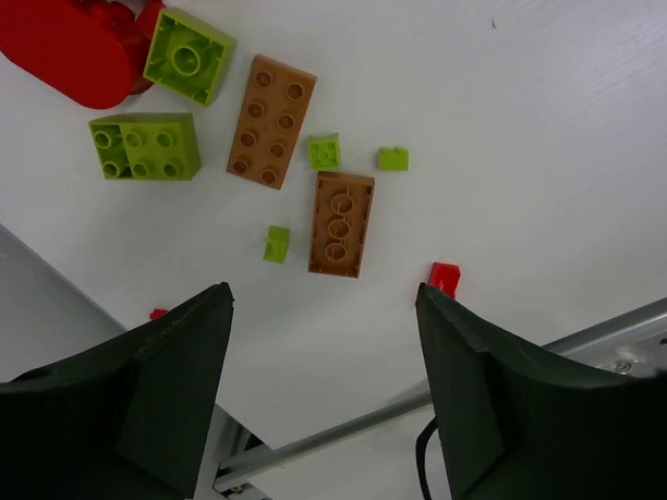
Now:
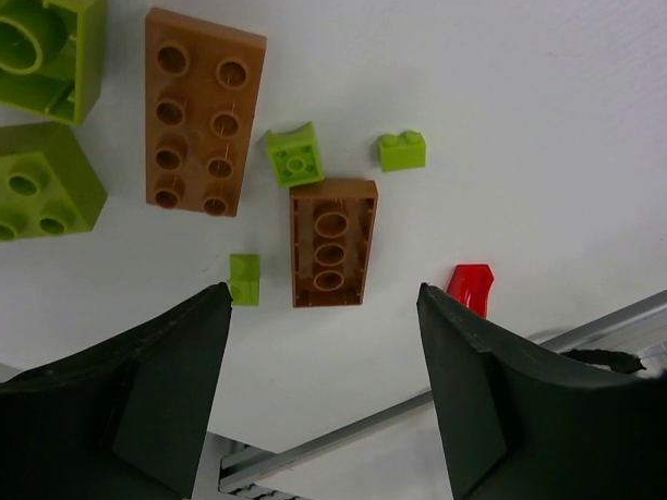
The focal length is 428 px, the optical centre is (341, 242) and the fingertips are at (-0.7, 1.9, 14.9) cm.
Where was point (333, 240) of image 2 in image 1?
[342, 217]
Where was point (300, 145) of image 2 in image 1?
[328, 142]
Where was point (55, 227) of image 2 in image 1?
[171, 171]
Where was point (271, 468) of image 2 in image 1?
[264, 465]
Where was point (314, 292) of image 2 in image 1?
[324, 262]
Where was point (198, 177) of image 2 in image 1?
[263, 154]
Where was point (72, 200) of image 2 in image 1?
[185, 157]
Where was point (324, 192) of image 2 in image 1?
[339, 177]
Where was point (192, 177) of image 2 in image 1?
[259, 154]
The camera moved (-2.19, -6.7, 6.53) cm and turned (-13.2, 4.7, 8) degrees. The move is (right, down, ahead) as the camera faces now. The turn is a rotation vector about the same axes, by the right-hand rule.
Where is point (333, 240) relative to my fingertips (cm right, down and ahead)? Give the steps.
Match in image 1: (342, 217)
Lens distortion: small
With the camera's turn undone = (342, 217) rotated by (13.2, -4.7, -8) degrees = (295, 118)
Parallax in y = 118 - 240 = -122 px
Pixels from centre = 118 - 242 = -124 px
Depth = (focal length × move down - pixels from centre × move ahead) / parallax = (428 × (-6.7) - (-124) × 6.53) / (-122) = (-2867.6 - (-809.72)) / (-122) = -2057.88 / (-122) = 16.9 cm
Right of the camera = (x - centre x) × depth / focal length = (333 - 341) × 16.9 / 428 = -0.3 cm
Down from the camera = (y - centre y) × depth / focal length = (240 - 242) × 16.9 / 428 = -0.1 cm
From the fingertips = (right, down, depth) - fingertips = (-0.3, -0.1, 16.9) - (-0.7, 1.9, 14.9) = (0.4, -2.0, 2.0) cm
Between the fingers? no
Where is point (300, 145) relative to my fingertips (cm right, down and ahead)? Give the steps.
Match in image 1: (328, 142)
Lens distortion: small
With the camera's turn undone = (328, 142) rotated by (13.2, -4.7, -8) degrees = (268, 35)
Parallax in y = 35 - 145 = -110 px
Pixels from centre = 35 - 242 = -207 px
Depth = (focal length × move down - pixels from centre × move ahead) / parallax = (428 × (-6.7) - (-207) × 6.53) / (-110) = (-2867.6 - (-1351.71)) / (-110) = -1515.89 / (-110) = 13.8 cm
Right of the camera = (x - centre x) × depth / focal length = (300 - 341) × 13.8 / 428 = -1.3 cm
Down from the camera = (y - centre y) × depth / focal length = (145 - 242) × 13.8 / 428 = -3.1 cm
From the fingertips = (right, down, depth) - fingertips = (-1.3, -3.1, 13.8) - (-0.7, 1.9, 14.9) = (-0.6, -5.0, -1.1) cm
Between the fingers? no
